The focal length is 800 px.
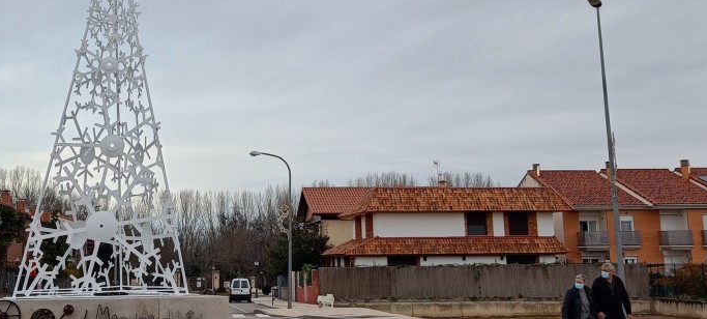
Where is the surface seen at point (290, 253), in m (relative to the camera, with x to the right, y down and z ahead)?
(-2.85, 4.18, 35.82)

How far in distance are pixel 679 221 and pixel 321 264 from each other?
69.1ft

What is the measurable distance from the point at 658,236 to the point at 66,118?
43033mm

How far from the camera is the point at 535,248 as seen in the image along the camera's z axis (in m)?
40.3

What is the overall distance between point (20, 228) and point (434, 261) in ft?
67.4

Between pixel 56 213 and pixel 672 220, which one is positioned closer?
pixel 56 213

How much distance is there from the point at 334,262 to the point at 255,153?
9.80m

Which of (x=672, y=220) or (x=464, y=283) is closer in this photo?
(x=464, y=283)

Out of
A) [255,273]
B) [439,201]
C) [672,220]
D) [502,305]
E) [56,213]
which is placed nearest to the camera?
[56,213]

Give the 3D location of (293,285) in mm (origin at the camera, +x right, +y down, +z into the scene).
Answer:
(-3327, 6888, 44065)

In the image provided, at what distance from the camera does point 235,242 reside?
71.2m

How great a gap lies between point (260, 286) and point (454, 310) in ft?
129

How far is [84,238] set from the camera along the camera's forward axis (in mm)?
11490

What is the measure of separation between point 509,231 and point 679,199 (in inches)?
530

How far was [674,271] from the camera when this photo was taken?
112 feet

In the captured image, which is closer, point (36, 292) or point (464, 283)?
point (36, 292)

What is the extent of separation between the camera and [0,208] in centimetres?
3689

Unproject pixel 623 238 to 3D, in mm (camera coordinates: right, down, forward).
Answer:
(15351, 4493, 47940)

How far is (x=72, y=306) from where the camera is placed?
10.5 metres

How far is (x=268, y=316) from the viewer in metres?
31.0

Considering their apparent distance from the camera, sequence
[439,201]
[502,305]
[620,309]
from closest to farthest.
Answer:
[620,309]
[502,305]
[439,201]

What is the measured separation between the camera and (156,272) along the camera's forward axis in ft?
39.4

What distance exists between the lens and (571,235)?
1898 inches
